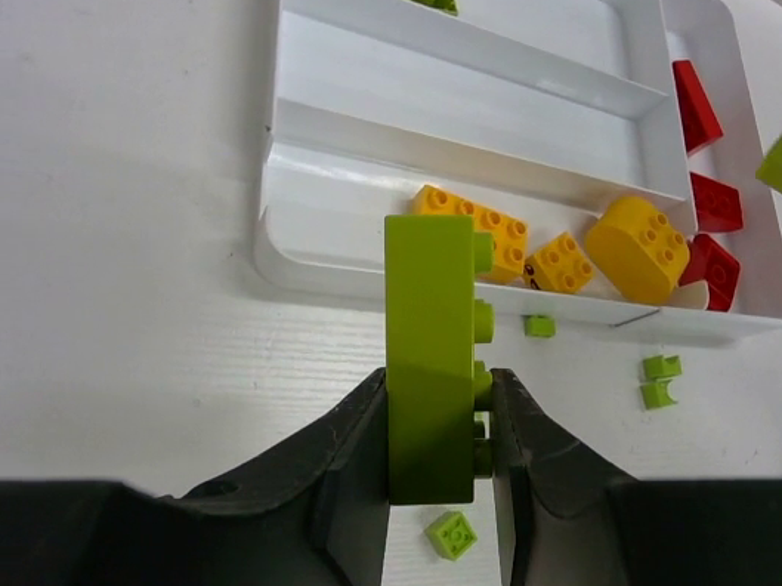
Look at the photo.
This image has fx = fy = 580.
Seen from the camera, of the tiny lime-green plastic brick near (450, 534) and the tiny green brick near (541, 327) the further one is the tiny green brick.
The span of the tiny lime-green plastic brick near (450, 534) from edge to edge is 1.9 centimetres.
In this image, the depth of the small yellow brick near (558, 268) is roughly 32.8 centimetres.
